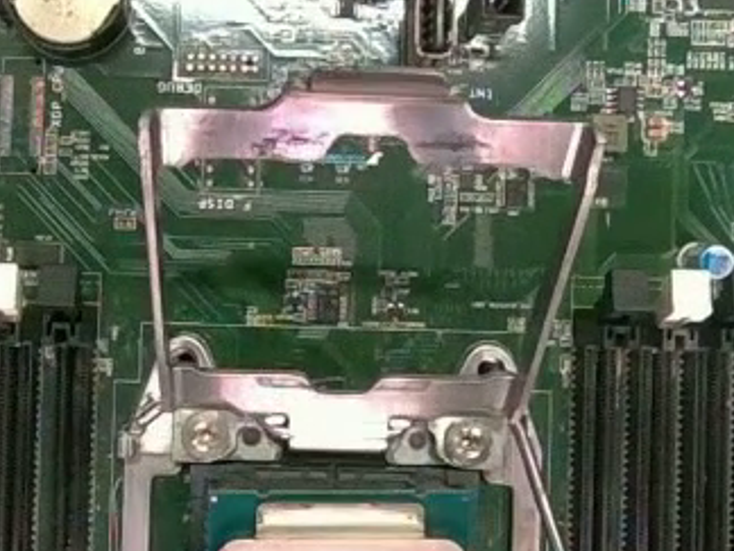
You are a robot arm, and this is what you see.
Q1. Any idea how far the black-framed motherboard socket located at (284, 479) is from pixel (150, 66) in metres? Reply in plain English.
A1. The estimated distance from pixel (150, 66) to the black-framed motherboard socket located at (284, 479) is 0.079 meters.

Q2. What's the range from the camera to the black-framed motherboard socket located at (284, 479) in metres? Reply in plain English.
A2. From the viewpoint of this photo, the black-framed motherboard socket located at (284, 479) is 0.156 meters away.

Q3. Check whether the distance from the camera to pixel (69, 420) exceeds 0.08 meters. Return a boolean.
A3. True

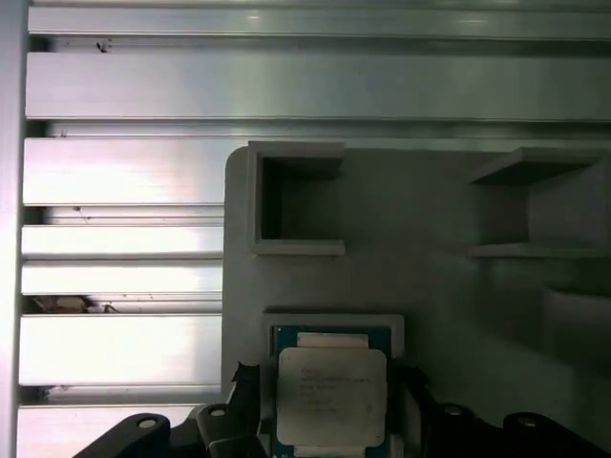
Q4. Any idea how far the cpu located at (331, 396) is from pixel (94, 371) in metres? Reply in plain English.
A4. The estimated distance from pixel (94, 371) to the cpu located at (331, 396) is 0.105 meters.

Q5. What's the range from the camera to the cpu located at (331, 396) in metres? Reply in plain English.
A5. From the viewpoint of this photo, the cpu located at (331, 396) is 0.149 meters away.

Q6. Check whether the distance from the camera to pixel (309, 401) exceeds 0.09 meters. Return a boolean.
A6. True

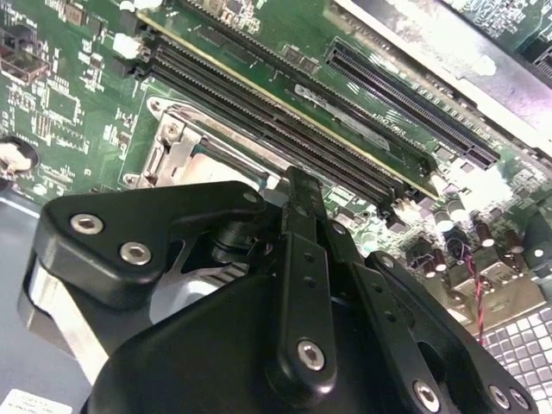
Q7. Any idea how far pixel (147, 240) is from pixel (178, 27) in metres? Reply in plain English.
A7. The estimated distance from pixel (178, 27) to pixel (147, 240) is 0.086 meters.

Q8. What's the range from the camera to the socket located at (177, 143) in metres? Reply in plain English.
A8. From the viewpoint of this photo, the socket located at (177, 143) is 0.177 meters away.

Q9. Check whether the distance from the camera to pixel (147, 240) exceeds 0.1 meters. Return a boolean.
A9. False

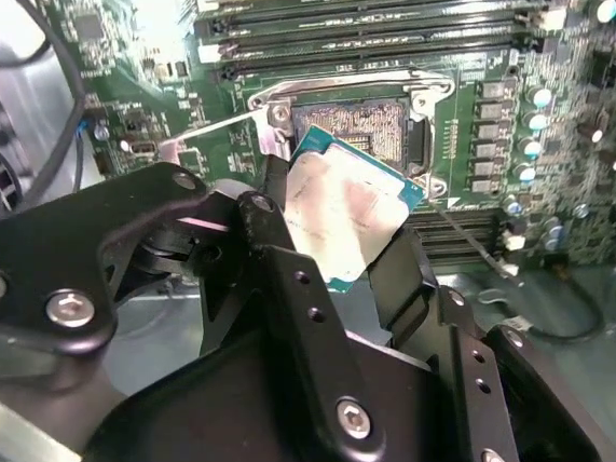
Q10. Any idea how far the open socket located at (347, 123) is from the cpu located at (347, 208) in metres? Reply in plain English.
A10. The estimated distance from the cpu located at (347, 208) to the open socket located at (347, 123) is 0.088 meters.

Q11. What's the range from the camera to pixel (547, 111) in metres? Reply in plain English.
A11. From the viewpoint of this photo, pixel (547, 111) is 0.216 meters away.

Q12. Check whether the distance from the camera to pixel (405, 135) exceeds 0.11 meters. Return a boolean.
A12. True

